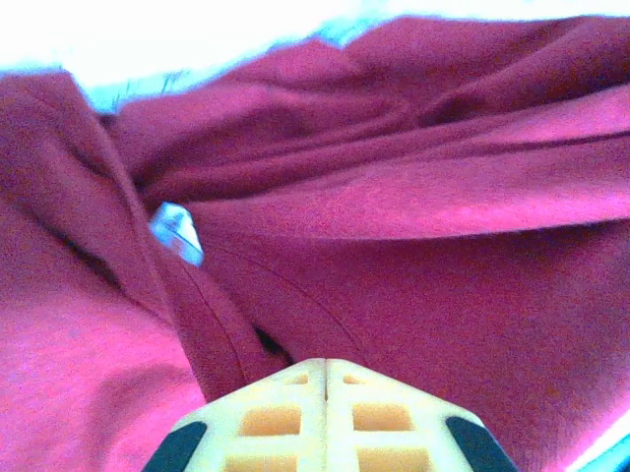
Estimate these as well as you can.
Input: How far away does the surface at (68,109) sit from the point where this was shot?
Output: Approx. 17.0 cm.
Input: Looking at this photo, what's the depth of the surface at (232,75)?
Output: Approx. 20.7 cm.
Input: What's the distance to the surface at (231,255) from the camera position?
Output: Approx. 15.4 cm.
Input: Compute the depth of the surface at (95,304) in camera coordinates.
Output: Approx. 14.6 cm.
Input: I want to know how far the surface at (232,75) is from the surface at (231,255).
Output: Approx. 10.9 cm.
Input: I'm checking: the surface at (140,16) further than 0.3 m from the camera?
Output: No.
